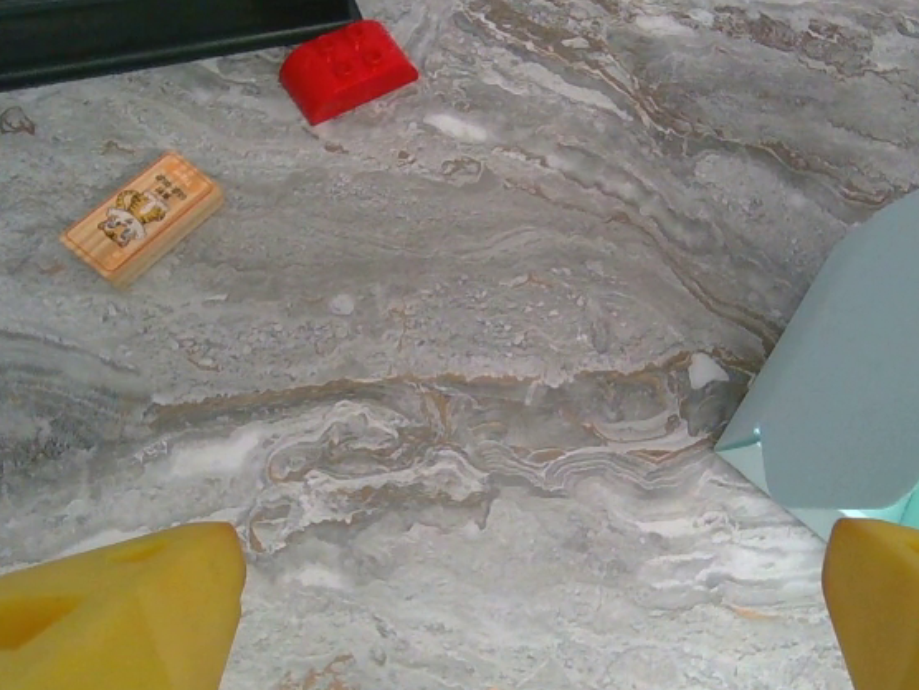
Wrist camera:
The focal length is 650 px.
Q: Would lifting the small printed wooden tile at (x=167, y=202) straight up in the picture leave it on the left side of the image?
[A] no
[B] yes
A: B
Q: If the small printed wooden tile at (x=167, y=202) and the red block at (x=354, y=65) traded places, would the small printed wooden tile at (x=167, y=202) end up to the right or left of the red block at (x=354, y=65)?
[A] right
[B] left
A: A
